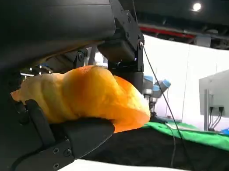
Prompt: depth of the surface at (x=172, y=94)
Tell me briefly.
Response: About 2.07 m from the camera.

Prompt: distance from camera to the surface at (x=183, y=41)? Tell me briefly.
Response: Estimated at 4.50 m.

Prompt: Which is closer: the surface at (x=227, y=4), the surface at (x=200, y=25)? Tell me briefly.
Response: Should be the surface at (x=227, y=4).

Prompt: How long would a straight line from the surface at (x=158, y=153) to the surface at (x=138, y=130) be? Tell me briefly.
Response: ~0.13 m

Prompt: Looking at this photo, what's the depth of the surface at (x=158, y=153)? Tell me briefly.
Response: Depth: 0.77 m.

